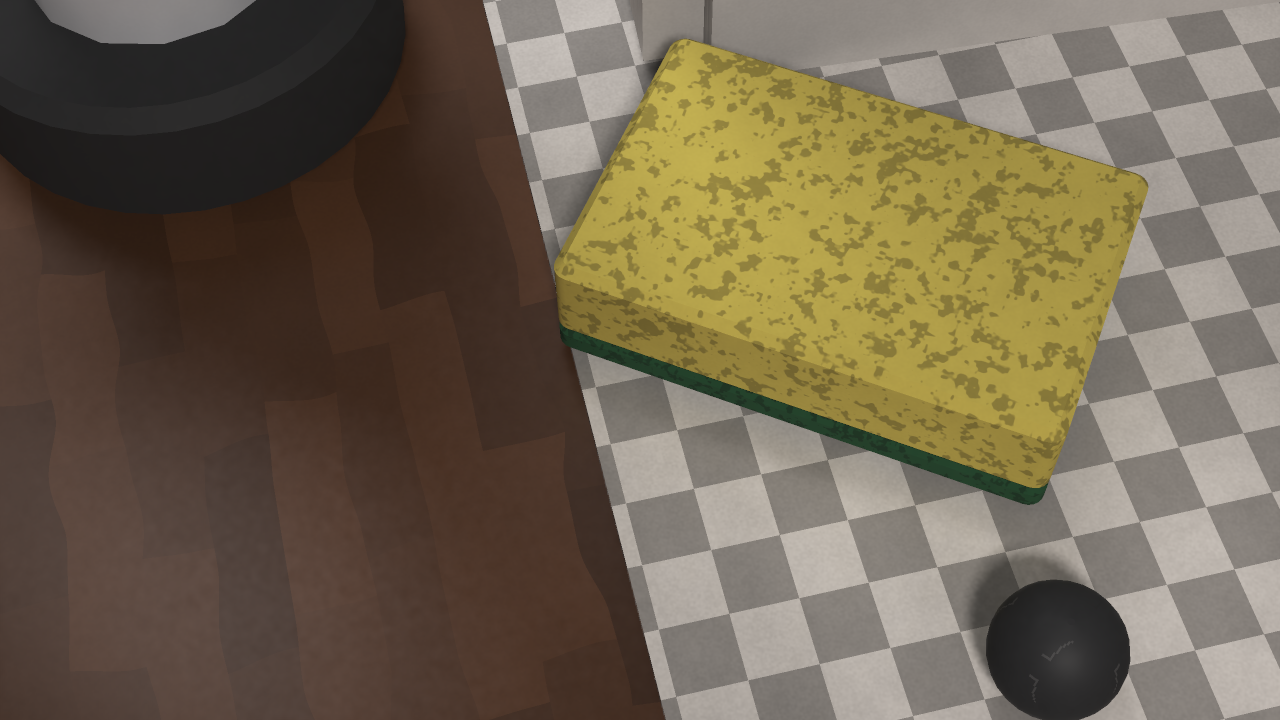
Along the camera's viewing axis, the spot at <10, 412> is 0.367 m out.
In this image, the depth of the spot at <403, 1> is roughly 0.426 m.
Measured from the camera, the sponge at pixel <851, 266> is 0.347 m away.
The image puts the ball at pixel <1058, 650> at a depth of 0.307 m.
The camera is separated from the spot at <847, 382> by 0.338 m.
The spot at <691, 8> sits 0.396 m from the camera.
